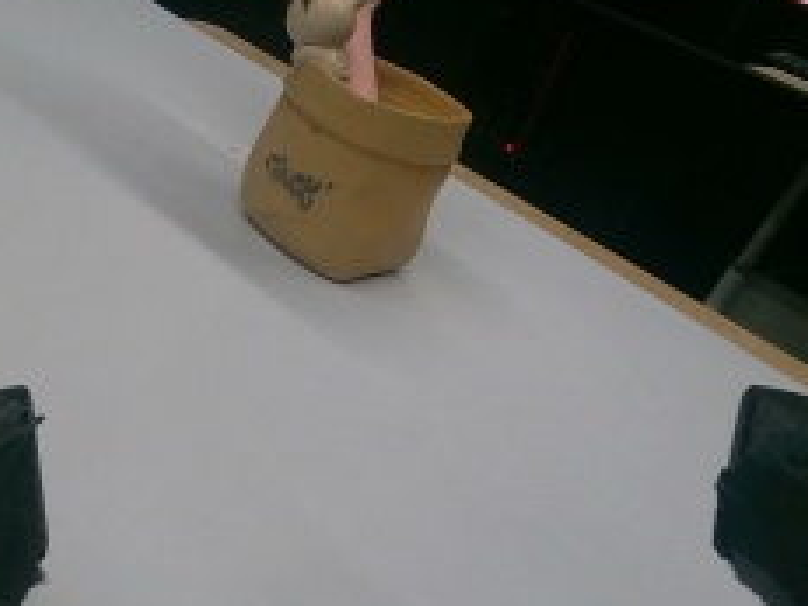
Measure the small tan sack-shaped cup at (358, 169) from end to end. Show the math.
True size ≈ 7.5 cm
Edges: (267, 126), (428, 203)
Apparent size = √((428 − 267)² + (203 − 126)²) = 178 px
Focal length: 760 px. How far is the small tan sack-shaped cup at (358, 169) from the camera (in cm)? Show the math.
Depth = focal length × true size ÷ apparent size = 760 × 7.5 ÷ 178 = 32.0 cm
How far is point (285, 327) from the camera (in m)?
0.283
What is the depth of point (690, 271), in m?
1.605
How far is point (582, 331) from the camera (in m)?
0.362
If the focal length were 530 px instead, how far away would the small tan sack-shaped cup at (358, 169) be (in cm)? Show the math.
Depth = focal length × true size ÷ apparent size = 530 × 7.5 ÷ 178 = 22.3 cm
